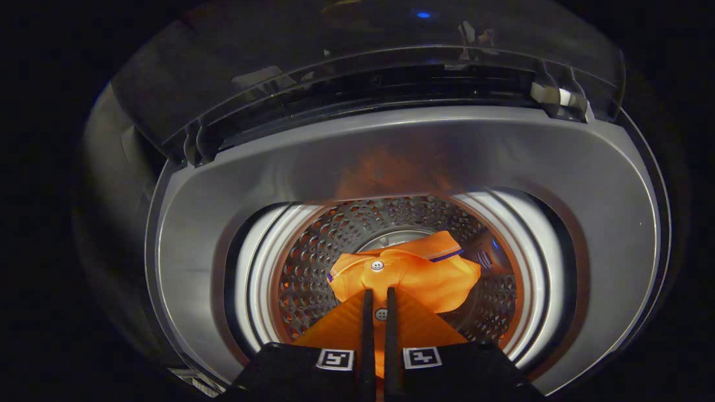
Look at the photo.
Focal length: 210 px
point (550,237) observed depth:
9.5 centimeters
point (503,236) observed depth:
12.5 centimeters
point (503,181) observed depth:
9.1 centimeters
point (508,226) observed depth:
11.9 centimeters
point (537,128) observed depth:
5.9 centimeters
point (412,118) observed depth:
7.4 centimeters
